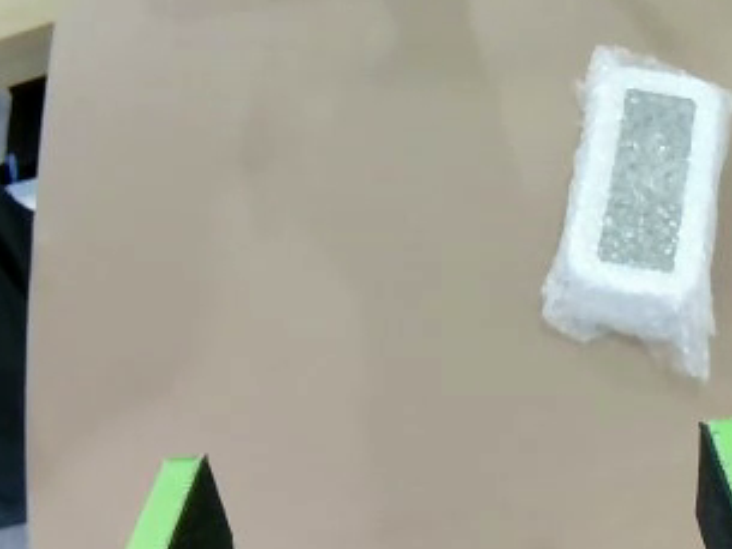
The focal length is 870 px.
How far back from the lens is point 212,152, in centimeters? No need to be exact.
57 centimeters

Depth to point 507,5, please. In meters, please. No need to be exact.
0.57 meters

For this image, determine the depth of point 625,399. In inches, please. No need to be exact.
18 inches

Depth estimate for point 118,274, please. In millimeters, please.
550 millimeters

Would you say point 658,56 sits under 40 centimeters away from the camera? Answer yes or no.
no

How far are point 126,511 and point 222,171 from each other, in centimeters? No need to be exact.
22 centimeters

